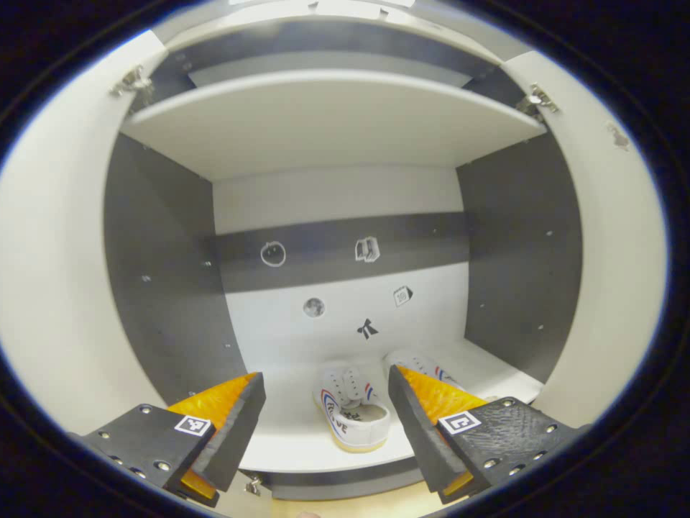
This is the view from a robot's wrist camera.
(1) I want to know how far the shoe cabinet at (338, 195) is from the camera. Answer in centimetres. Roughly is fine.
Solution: 31 cm
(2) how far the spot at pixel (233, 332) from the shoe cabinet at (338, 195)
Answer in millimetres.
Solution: 282 mm
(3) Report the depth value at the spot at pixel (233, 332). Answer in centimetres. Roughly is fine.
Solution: 31 cm
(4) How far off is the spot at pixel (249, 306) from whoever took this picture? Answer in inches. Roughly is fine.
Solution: 12 in
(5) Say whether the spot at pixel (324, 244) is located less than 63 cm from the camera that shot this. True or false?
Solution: true
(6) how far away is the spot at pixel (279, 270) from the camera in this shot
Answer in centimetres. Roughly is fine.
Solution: 31 cm
